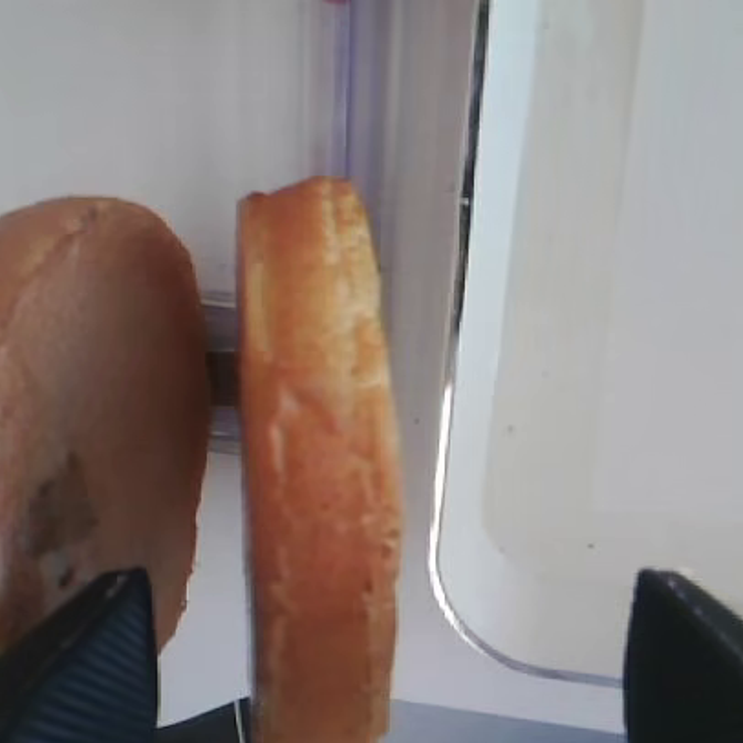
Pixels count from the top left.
Q: Fingertips to the golden-brown bun slice at 321,467, what's the distance (mm)? Reply in plain English.
A: About 26 mm straight-line.
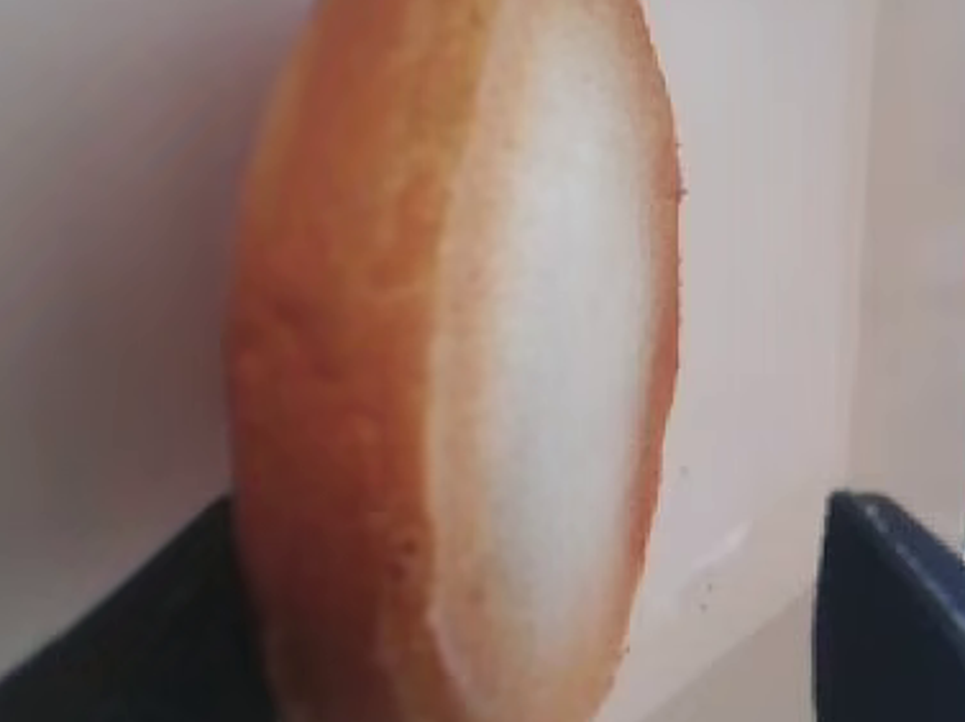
Q: Fingertips to the golden-brown bun slice at 454,344, what's the distance (mm)? Reply in plain English.
A: About 38 mm straight-line.
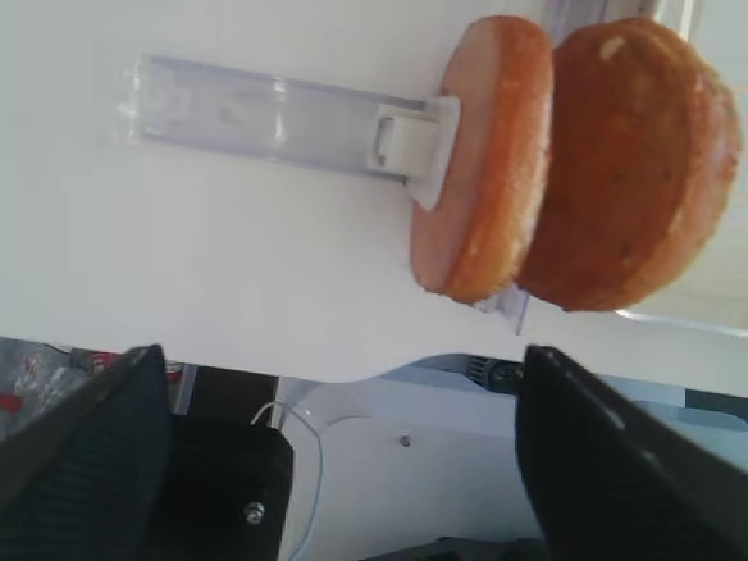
Q: Fingertips to the golden-brown bun slice at 643,126, what's the distance (mm)? Reply in plain English.
A: About 118 mm straight-line.
